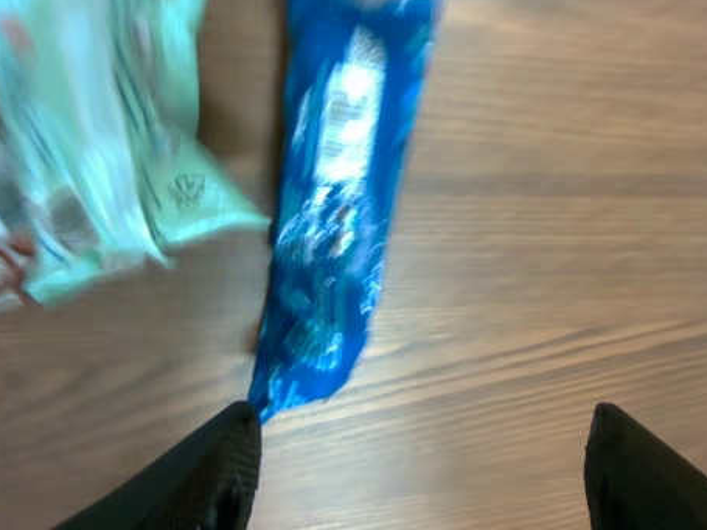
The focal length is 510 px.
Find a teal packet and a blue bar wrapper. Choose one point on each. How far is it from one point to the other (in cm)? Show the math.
Teal packet: pixel (83, 31), depth ≈ 12.8 cm
Blue bar wrapper: pixel (362, 42), depth ≈ 16.1 cm
Offset across the image ≈ 6.9 cm
Depth offset = 16.1 - 12.8 = 3.3 cm
Distance = sqrt(offset across the image^2 + depth offset^2) = sqrt(6.9^2 + 3.3^2) = 7.6 cm
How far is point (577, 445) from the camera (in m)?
0.086
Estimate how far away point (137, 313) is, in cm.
22.0
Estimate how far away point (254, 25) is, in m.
0.181
